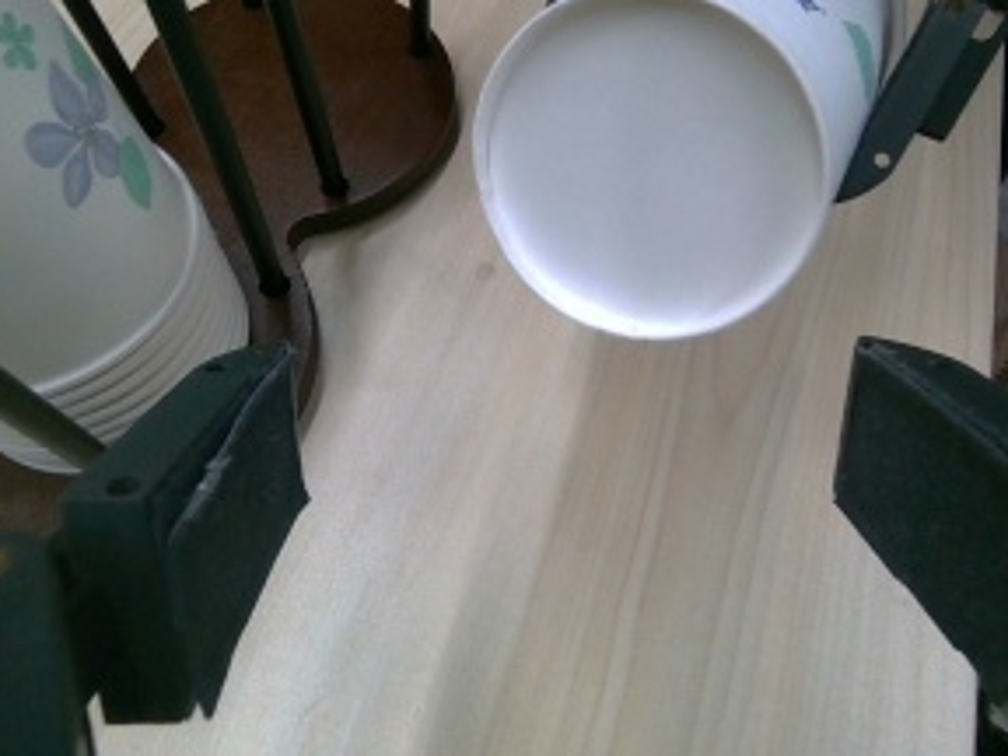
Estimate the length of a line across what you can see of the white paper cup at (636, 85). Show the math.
Physical size ~ 4.9 cm
Edges: (516, 35), (843, 171)
Apparent size = sqrt((843 - 516)**2 + (171 - 35)**2) = 354 px
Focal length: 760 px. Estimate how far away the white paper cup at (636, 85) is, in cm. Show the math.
Depth = focal length * physical size / apparent size = 760 * 4.9 / 354 = 10.5 cm
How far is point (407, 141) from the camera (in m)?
0.241
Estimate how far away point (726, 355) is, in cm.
22.0
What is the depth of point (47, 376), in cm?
14.6
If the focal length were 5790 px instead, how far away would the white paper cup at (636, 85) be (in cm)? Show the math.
Depth = focal length * physical size / apparent size = 5790 * 4.9 / 354 = 80.1 cm
